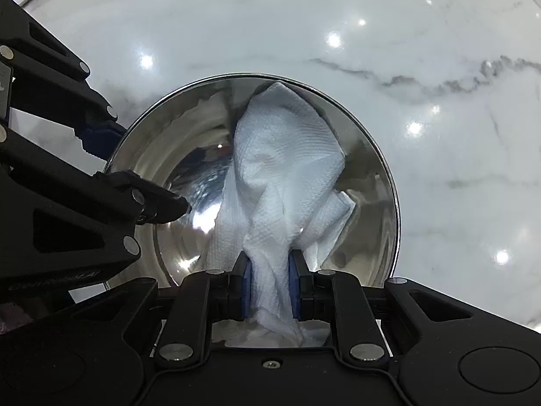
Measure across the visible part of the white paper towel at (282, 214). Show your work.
True size ≈ 5.5 cm
Opposite edges: (222, 199), (341, 229)
Apparent size = √((341 − 222)² + (229 − 199)²) = 123 px
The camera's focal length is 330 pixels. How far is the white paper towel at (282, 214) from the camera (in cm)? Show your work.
Distance = focal length × true size / apparent size = 330 × 5.5 / 123 = 14.8 cm
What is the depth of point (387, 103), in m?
0.179
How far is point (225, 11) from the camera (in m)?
0.186
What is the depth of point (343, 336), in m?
0.062
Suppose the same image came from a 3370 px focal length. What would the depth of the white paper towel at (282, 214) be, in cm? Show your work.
Distance = focal length × true size / apparent size = 3370 × 5.5 / 123 = 150.7 cm
